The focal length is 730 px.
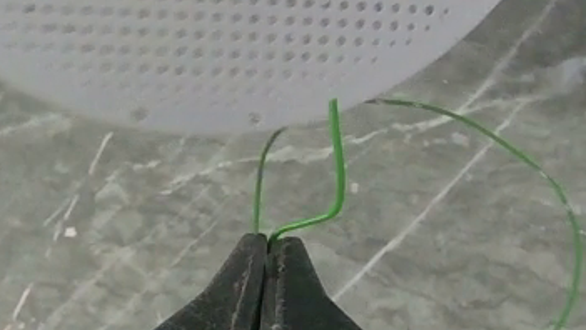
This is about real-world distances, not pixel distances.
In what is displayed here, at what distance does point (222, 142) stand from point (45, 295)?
5.47 inches

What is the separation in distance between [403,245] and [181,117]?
168mm

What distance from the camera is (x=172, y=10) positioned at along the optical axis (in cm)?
18.1

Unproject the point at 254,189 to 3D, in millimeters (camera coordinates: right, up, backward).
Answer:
(-20, -12, -373)

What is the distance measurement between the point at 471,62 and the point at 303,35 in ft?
0.56

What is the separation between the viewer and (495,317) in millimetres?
299

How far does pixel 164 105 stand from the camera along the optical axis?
0.18 metres

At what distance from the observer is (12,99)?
0.48 m

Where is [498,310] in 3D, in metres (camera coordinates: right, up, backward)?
(0.085, -0.061, -0.300)

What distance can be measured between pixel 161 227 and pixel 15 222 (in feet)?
0.37

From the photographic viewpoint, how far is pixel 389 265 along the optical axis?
32.7 cm

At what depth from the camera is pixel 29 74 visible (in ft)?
0.58

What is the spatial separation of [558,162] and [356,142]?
0.10 metres

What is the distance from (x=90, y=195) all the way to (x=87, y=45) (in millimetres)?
258

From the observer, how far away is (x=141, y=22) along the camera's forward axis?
0.18 m

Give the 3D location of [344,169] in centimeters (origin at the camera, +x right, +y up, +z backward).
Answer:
(2.5, -0.2, -35.1)

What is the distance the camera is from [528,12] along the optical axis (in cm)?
33.1

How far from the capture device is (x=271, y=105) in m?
0.19
